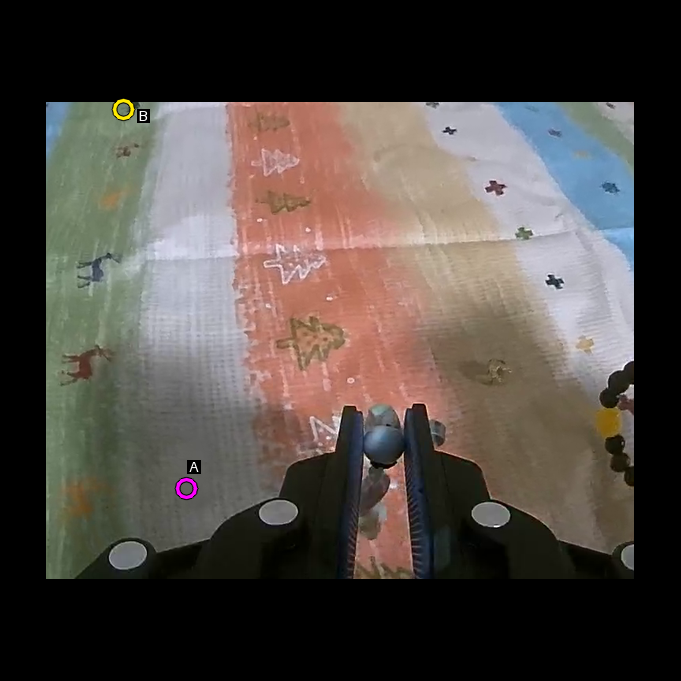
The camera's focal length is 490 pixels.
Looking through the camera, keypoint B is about 44.4 centimetres away.
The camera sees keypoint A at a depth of 23.0 centimetres.
